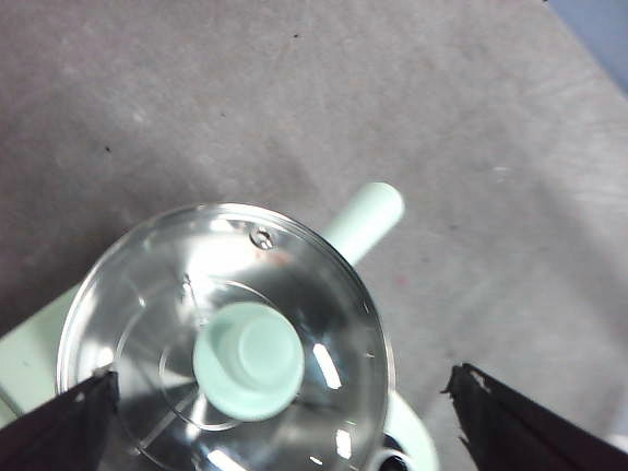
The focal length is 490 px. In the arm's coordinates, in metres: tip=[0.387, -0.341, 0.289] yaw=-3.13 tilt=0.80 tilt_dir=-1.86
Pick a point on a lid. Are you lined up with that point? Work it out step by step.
Lid: pixel (199, 461)
Going straight down, the gripper lands at: (224, 417)
Gap right in the image ≈ -0.003 m
Gap up in the image ≈ -0.016 m
Image right, in the arm's axes = (cos(yaw), sin(yaw)) = (cos(-3.13), sin(-3.13)) = (-1.000, -0.012)
Image up, in the arm's axes = (-sin(yaw), cos(yaw)) = (0.012, -1.000)
Move = gap right * image right + gap up * image up = -0.003 * (-1.000, -0.012) + (-0.016) * (0.012, -1.000) = (0.003, 0.016) m
New position = tip + move = (0.387, -0.341) + (0.003, 0.016) = (0.390, -0.325) m
Length of the move = sqrt(0.003^2 + 0.016^2) = 0.016 m
Lined up (within 0.02 m)? 0.016 < 0.02, so yes
